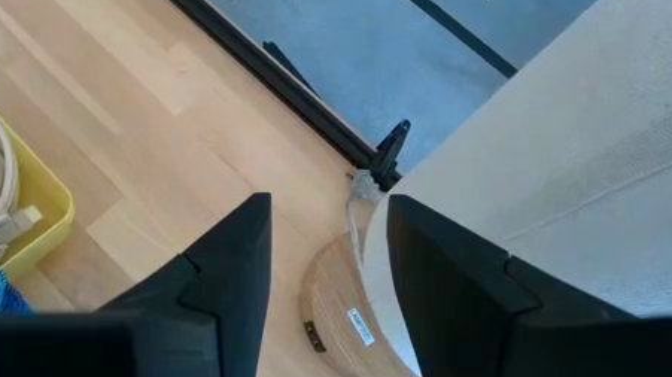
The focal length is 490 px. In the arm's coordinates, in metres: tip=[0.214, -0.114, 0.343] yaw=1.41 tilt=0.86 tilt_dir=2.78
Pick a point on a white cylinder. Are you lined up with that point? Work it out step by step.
White cylinder: pixel (599, 170)
Going straight down, the gripper lands at: (207, 337)
Offset right in the image ≈ 0.083 m
Offset up in the image ≈ 0.021 m
Image right, in the arm's axes = (cos(yaw), sin(yaw)) = (cos(1.41), sin(1.41)) = (0.160, 0.987)
Image up, in the arm's axes = (-sin(yaw), cos(yaw)) = (-0.987, 0.160)
Move = offset right · image right + offset up · image up = 0.083 · (0.160, 0.987) + 0.021 · (-0.987, 0.160) = (-0.007, 0.085) m
Goal = tip + move = (0.214, -0.114) + (-0.007, 0.085) = (0.207, -0.029) m
Distance to move = √((-0.007)² + 0.085²) = 0.085 m
Lined up (within 0.02 m)? 0.085 ≥ 0.02, so no
